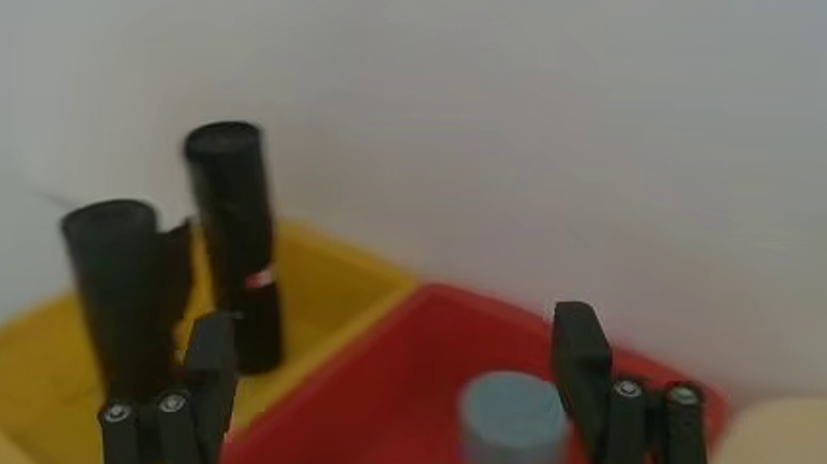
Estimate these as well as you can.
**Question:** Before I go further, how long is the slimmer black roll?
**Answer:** At full length, the slimmer black roll measures close to 6.5 in.

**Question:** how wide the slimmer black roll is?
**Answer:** For the slimmer black roll, the width is 1.6 in.

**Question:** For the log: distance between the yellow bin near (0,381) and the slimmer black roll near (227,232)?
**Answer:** distance from the yellow bin to the slimmer black roll is roughly 6.2 in

